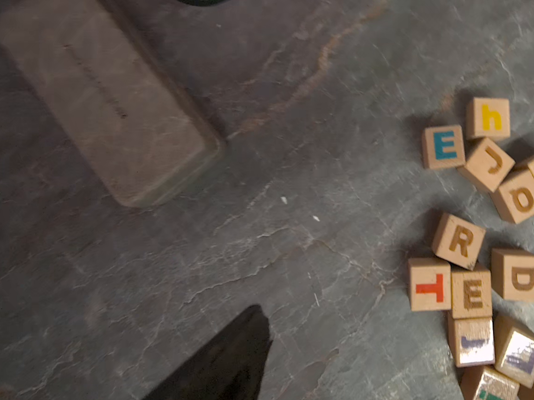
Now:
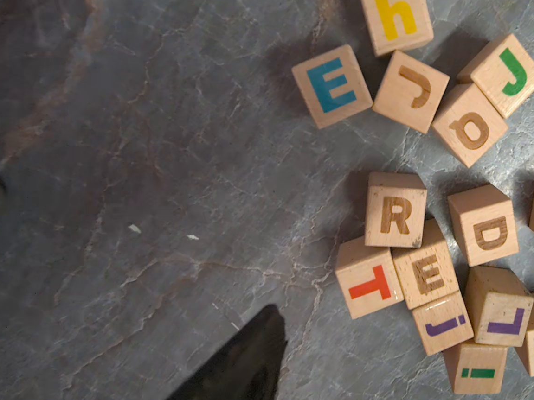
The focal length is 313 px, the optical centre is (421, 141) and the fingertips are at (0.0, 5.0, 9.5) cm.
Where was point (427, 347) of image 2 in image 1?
[457, 358]
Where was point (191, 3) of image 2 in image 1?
[372, 80]
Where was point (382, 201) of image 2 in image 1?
[455, 227]
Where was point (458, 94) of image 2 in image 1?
[517, 174]
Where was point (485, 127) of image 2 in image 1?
[532, 200]
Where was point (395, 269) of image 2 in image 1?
[451, 281]
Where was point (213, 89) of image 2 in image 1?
[365, 129]
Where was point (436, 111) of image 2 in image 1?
[502, 180]
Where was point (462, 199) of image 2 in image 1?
[504, 250]
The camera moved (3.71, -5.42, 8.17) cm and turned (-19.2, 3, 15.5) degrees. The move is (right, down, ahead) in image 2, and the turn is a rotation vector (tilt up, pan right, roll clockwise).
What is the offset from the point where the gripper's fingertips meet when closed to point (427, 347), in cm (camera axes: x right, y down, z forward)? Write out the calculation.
In image 1: (457, 358)
Lens distortion: small
Corrected for the turn = (457, 358) rotated by (19.2, -3, -15.5) degrees = (472, 216)
Parallax in y = 216 - 347 = -131 px
Pixels from centre = 216 - 141 = 75 px
Depth = (focal length * move down - pixels from centre * move ahead) / parallax = (313 * (-5.42) - 75 * 8.17) / (-131) = (-1696.46 - 612.75) / (-131) = -2309.21 / (-131) = 17.6 cm
Right of the camera: about 0.3 cm
Down from the camera: about 10.9 cm
Offset = (right, down, depth) - fingertips = (0.3, 10.9, 17.6) - (0.0, 5.0, 9.5) = (0.3, 5.9, 8.1) cm
Between the fingers? no
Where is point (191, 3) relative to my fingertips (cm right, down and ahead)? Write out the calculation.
In image 1: (372, 80)
Lens distortion: small
Corrected for the turn = (372, 80) rotated by (19.2, -3, -15.5) degrees = (316, -20)
Parallax in x = 316 - 191 = 125 px
Pixels from centre = 316 - 421 = -105 px
Depth = (focal length * move right - pixels from centre * move ahead) / parallax = (313 * 3.71 - (-105) * 8.17) / 125 = (1161.23 - (-857.85)) / 125 = 2019.08 / 125 = 16.2 cm
Right of the camera: about -11.9 cm
Down from the camera: about -6.7 cm
Offset = (right, down, depth) - fingertips = (-11.9, -6.7, 16.2) - (0.0, 5.0, 9.5) = (-11.9, -11.7, 6.7) cm
Between the fingers? no
